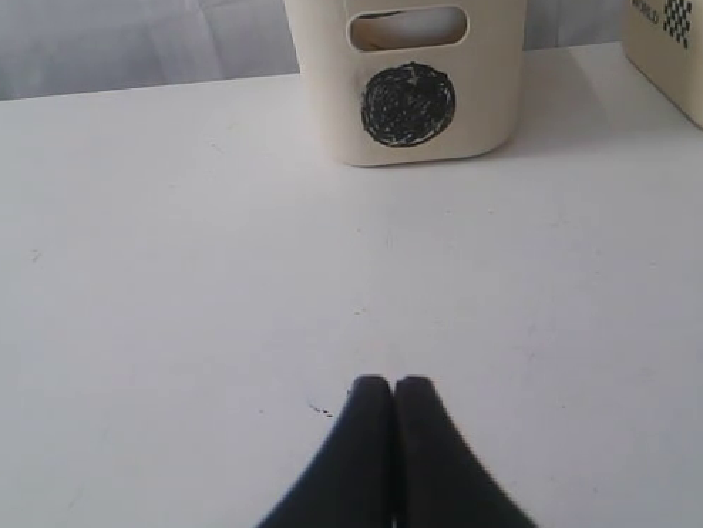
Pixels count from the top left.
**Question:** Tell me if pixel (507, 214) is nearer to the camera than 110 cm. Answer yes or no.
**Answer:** Yes

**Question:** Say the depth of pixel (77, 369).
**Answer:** Around 38.3 cm

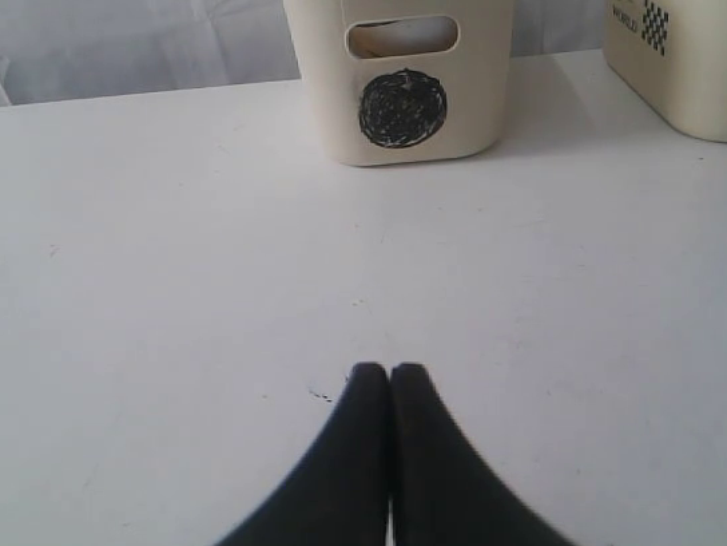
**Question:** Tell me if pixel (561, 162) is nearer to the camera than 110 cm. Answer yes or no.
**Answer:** Yes

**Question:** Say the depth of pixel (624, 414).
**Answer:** Around 30.9 cm

